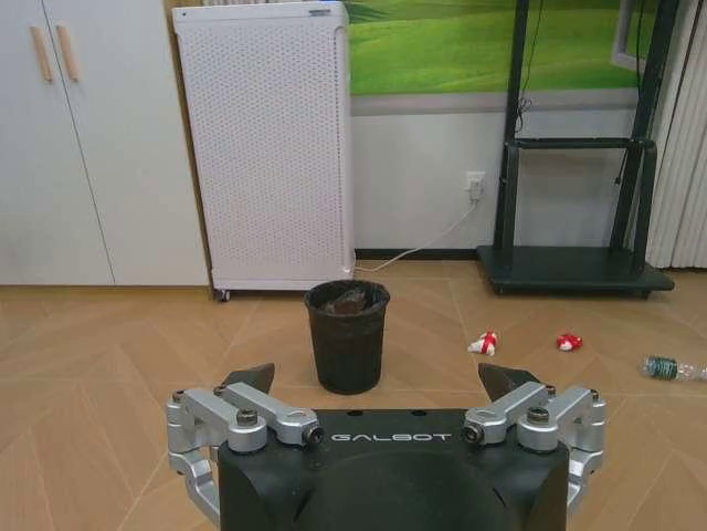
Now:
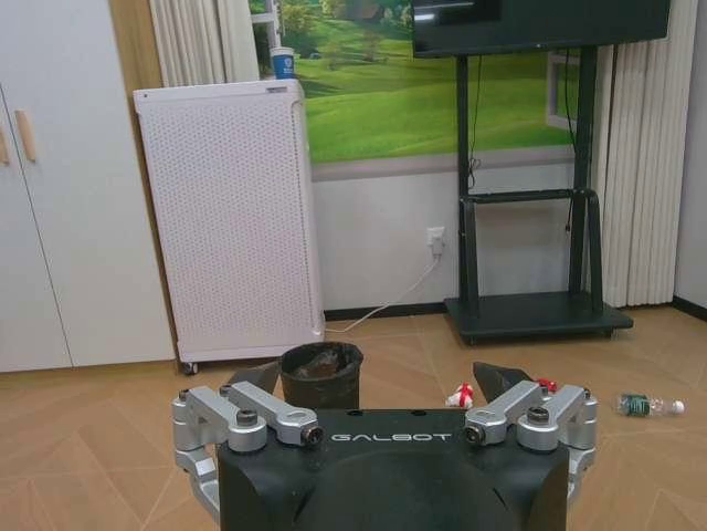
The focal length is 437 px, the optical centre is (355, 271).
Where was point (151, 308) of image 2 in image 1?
[188, 234]
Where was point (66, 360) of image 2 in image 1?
[109, 279]
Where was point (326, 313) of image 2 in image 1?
[357, 251]
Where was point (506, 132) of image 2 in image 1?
[564, 70]
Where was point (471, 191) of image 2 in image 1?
[517, 135]
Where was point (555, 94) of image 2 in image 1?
[625, 29]
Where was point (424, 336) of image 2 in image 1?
[453, 282]
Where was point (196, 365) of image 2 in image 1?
[228, 293]
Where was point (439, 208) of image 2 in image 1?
[481, 151]
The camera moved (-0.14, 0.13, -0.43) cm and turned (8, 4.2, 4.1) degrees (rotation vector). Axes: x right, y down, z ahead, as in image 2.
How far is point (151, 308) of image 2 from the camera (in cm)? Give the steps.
In image 1: (188, 234)
Lens distortion: small
Corrected for the turn = (188, 234) rotated by (-8, -4.2, -4.1) degrees = (150, 308)
Disparity in x = 150 - 151 = -1 px, too small to triangulate
Depth by eye: about 164.8 cm
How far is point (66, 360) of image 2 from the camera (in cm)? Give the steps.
In image 1: (109, 279)
Lens distortion: small
Corrected for the turn = (109, 279) rotated by (-8, -4.2, -4.1) degrees = (64, 362)
Disparity in x = 64 - 66 = -2 px, too small to triangulate
Depth by eye: about 170.4 cm
